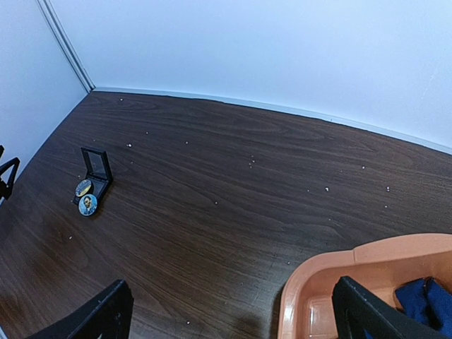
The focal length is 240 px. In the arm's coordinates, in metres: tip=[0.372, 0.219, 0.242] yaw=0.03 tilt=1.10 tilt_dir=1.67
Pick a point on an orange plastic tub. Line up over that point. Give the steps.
Orange plastic tub: pixel (382, 265)
Going straight down, the gripper lands at: (260, 318)
Gap right in the image ≈ 0.135 m
Gap up in the image ≈ 0.030 m
Image right, in the arm's axes = (cos(yaw), sin(yaw)) = (cos(0.03), sin(0.03)) = (1.000, 0.030)
Image up, in the arm's axes = (-sin(yaw), cos(yaw)) = (-0.030, 1.000)
Move = gap right * image right + gap up * image up = 0.135 * (1.000, 0.030) + 0.030 * (-0.030, 1.000) = (0.134, 0.034) m
New position = tip + move = (0.372, 0.219) + (0.134, 0.034) = (0.506, 0.253) m
Distance to move = sqrt(0.134^2 + 0.034^2) = 0.138 m
Lined up before the move (within 0.02 m)? 0.138 >= 0.02, so no
